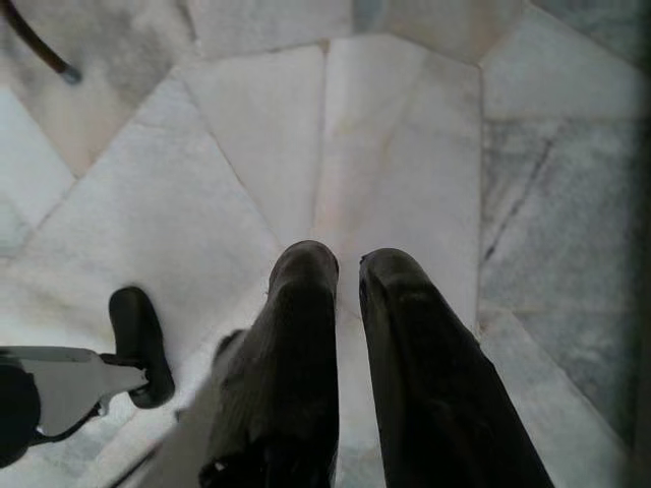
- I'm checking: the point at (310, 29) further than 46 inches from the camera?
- No.
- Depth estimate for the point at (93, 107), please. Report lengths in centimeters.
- Around 65.5 centimeters.
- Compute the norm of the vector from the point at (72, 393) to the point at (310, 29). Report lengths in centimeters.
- Around 58.5 centimeters.
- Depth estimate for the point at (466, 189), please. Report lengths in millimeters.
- Around 632 millimeters.
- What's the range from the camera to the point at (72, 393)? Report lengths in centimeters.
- Around 42.6 centimeters.
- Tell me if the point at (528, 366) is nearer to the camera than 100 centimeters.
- Yes.
